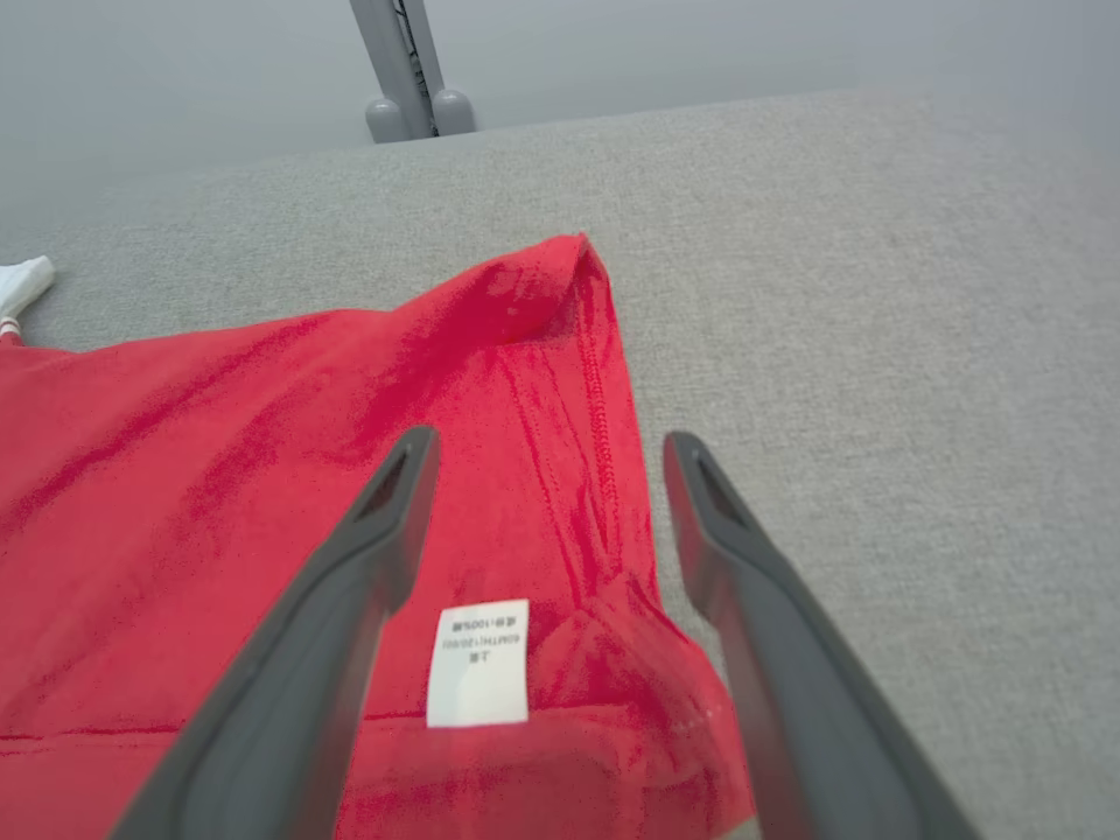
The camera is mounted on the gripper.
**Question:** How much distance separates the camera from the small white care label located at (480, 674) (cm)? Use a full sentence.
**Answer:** The estimated depth of the small white care label located at (480, 674) from the camera is 14.7 centimetres.

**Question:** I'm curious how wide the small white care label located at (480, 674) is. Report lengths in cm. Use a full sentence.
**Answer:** Side to side, the width of the small white care label located at (480, 674) is about 2.5 centimetres.

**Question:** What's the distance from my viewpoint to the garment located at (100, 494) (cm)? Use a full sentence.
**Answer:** The distance between the lens and the garment located at (100, 494) is 20.6 centimetres.

